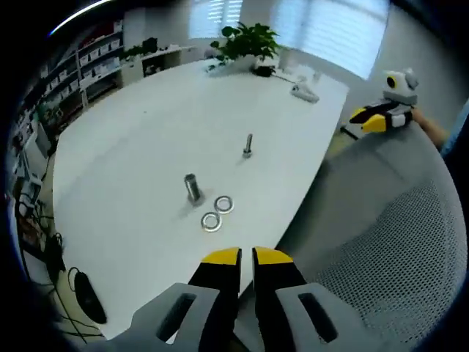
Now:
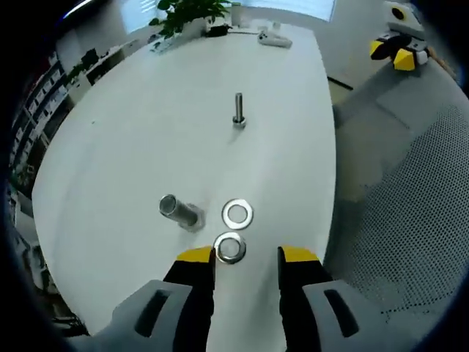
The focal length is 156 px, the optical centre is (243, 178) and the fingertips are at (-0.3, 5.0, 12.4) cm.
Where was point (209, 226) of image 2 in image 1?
[205, 205]
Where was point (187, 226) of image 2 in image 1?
[193, 199]
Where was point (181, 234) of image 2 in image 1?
[186, 204]
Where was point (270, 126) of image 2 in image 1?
[266, 161]
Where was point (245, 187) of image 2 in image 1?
[236, 192]
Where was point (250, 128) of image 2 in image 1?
[253, 159]
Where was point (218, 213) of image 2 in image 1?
[212, 200]
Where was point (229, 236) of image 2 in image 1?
[213, 215]
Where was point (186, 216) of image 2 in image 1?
[195, 192]
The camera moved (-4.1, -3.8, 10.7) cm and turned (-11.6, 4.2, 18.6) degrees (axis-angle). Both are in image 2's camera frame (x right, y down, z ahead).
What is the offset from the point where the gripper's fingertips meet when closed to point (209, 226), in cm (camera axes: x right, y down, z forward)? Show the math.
In image 1: (205, 205)
Lens distortion: small
Without the rotation = (205, 205) rotated by (11.6, -4.2, -18.6) degrees = (199, 186)
Disparity in y = 186 - 226 = -40 px
Pixels from centre = 186 - 178 = 8 px
Depth = (focal length · move down - pixels from centre · move ahead) / disparity = (156 · (-3.8) - 8 · 10.7) / (-40) = (-592.8 - 85.6) / (-40) = -678.4 / (-40) = 17.0 cm
Right of the camera ≈ -3.9 cm
Down from the camera ≈ 5.4 cm
From the fingertips = (right, down, depth) - fingertips = (-3.9, 5.4, 17.0) - (-0.3, 5.0, 12.4) = (-3.6, 0.4, 4.6) cm
Would closing now pinch that exact spot? no
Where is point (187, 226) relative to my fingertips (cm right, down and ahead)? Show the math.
In image 1: (193, 199)
Lens distortion: small
Without the rotation = (193, 199) rotated by (11.6, -4.2, -18.6) degrees = (186, 185)
Disparity in y = 185 - 226 = -41 px
Pixels from centre = 185 - 178 = 7 px
Depth = (focal length · move down - pixels from centre · move ahead) / disparity = (156 · (-3.8) - 7 · 10.7) / (-41) = (-592.8 - 74.9) / (-41) = -667.7 / (-41) = 16.3 cm
Right of the camera ≈ -6.4 cm
Down from the camera ≈ 5.5 cm
From the fingertips = (right, down, depth) - fingertips = (-6.4, 5.5, 16.3) - (-0.3, 5.0, 12.4) = (-6.1, 0.5, 3.9) cm
Would closing now pinch that exact spot? no
